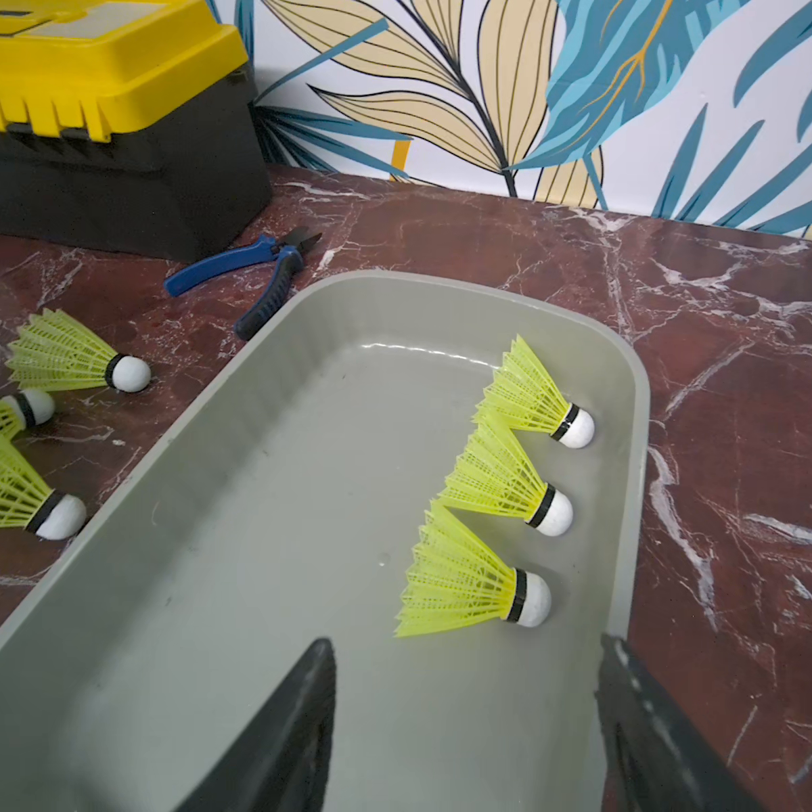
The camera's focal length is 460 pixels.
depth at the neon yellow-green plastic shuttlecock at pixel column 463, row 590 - 0.230m.
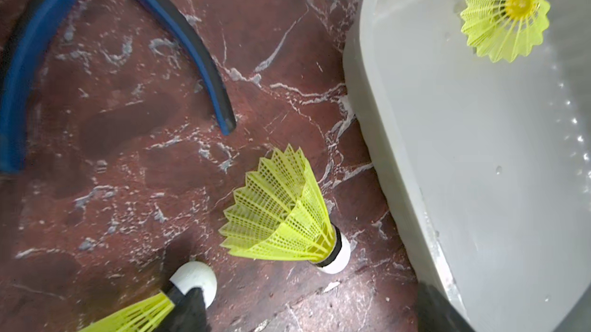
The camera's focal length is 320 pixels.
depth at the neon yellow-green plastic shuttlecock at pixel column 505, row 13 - 0.268m.
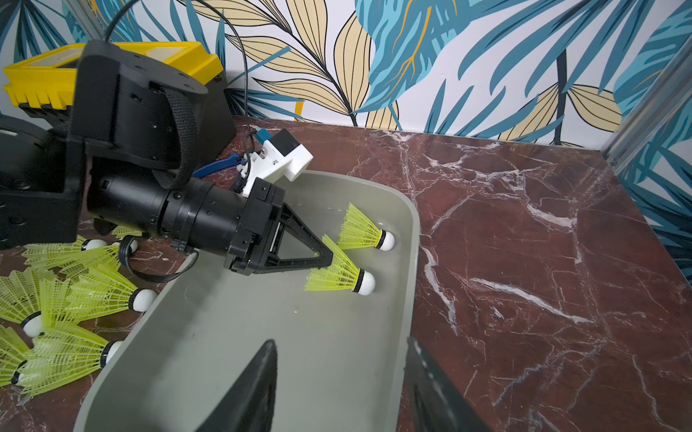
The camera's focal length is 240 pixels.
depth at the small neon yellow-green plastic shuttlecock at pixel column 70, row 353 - 0.265m.
